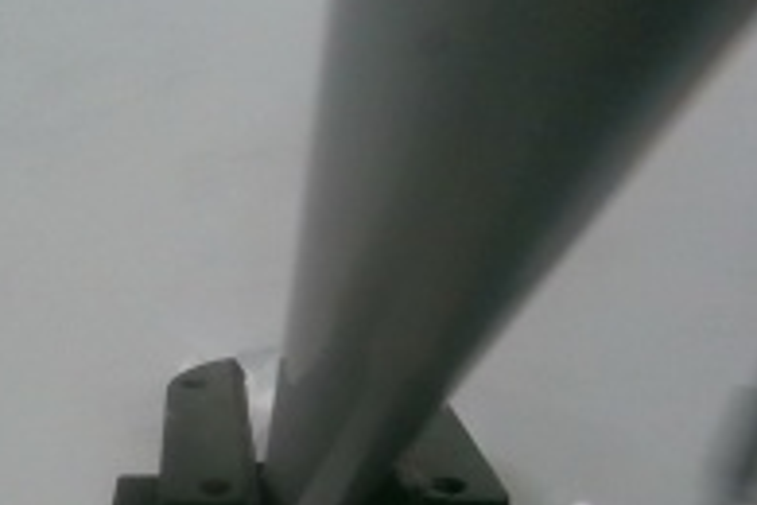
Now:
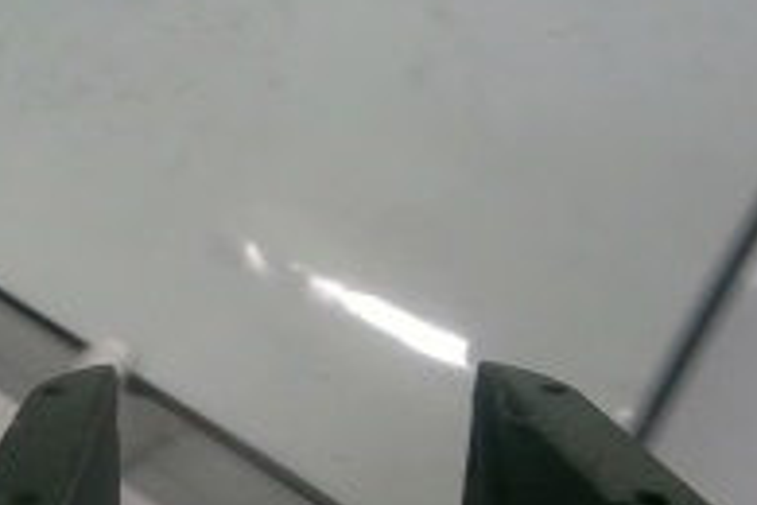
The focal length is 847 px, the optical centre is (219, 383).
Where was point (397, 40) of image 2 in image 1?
[92, 470]
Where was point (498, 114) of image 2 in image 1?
out of view
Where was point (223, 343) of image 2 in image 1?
out of view
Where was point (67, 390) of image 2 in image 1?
on the gripper
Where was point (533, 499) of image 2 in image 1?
on the gripper
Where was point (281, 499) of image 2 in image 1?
out of view
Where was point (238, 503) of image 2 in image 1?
out of view
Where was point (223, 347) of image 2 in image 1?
out of view
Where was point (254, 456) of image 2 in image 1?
out of view
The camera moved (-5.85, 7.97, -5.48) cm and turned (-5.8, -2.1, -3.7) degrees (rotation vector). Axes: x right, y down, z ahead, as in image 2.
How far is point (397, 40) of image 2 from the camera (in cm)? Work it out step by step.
Same point in image 1: (92, 470)
Lens distortion: small
With the camera's turn undone = (92, 470) rotated by (5.8, 2.1, 3.7) degrees = (122, 377)
Parallax in y = 377 - 40 = 337 px
Pixels from centre = 377 - 383 = -6 px
Depth = (focal length × move down - pixels from centre × move ahead) / parallax = (847 × 7.97 - (-6) × (-5.48)) / 337 = (6750.59 - 32.88) / 337 = 6717.71 / 337 = 19.9 cm
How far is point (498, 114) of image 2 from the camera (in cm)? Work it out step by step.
Same point in image 1: out of view, so can't triangulate
Depth ≈ 18.2 cm
